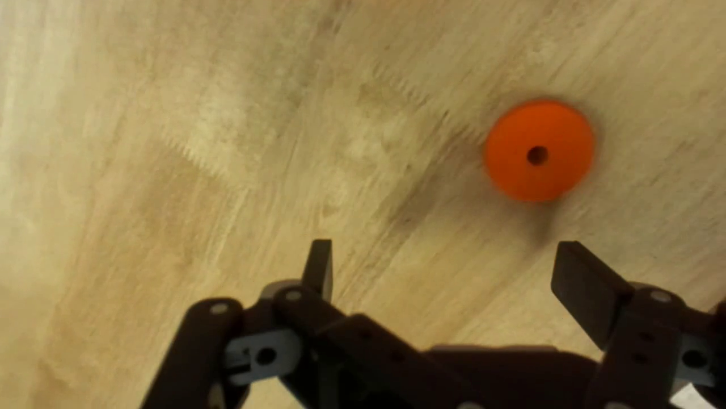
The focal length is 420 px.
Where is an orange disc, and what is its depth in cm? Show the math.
Location: (540, 140)
Edges: (511, 109), (567, 191)
Apparent size = √((567 - 511)² + (191 - 109)²) = 99 px
Physical size ≈ 3.7 cm
Depth = focal length × physical size / apparent size = 420 × 3.7 / 99 = 15.7 cm
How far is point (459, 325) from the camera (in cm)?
19.6
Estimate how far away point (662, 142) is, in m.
0.148
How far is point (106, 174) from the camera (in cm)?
21.2
